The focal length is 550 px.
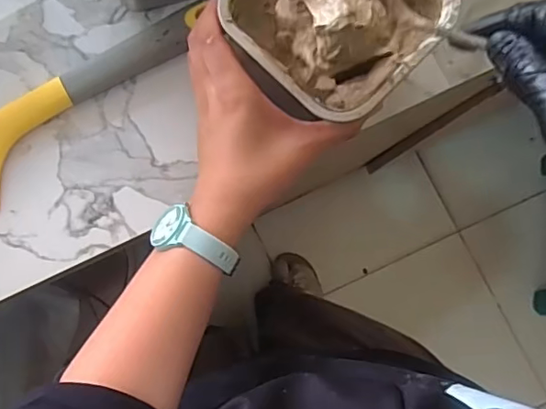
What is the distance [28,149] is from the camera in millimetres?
403

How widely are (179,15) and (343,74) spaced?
0.13 m

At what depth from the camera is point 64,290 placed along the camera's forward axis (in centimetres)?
74.0

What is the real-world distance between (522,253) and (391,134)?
39.7 cm

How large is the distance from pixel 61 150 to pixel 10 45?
95 mm

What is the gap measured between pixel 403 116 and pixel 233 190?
935 mm

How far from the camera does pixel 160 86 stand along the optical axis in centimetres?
42.6

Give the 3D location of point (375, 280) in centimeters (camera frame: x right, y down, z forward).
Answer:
(21.2, 17.1, 129.0)

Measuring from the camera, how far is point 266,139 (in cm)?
35.1

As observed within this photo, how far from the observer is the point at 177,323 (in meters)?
0.33

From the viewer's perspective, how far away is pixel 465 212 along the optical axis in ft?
4.34

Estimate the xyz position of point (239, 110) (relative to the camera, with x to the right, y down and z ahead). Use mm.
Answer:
(-23, -57, 343)

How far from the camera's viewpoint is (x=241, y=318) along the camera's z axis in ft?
3.90

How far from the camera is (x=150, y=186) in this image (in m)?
0.42

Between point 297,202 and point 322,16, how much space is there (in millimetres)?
943

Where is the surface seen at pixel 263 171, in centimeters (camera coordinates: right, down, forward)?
(-0.9, -2.0, 35.3)

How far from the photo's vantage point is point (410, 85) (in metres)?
0.45

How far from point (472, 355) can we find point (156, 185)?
1.09 metres
